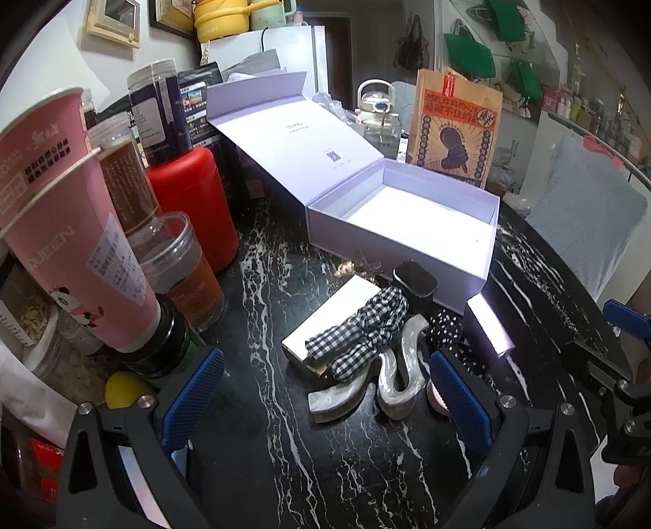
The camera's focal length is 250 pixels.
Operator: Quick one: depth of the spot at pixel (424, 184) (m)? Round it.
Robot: 0.40 m
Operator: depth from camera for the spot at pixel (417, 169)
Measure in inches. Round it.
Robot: 15 in
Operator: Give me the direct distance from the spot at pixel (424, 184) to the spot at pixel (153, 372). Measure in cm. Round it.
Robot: 46 cm
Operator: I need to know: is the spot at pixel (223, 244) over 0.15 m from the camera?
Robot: yes
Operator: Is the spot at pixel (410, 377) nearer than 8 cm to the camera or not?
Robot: no
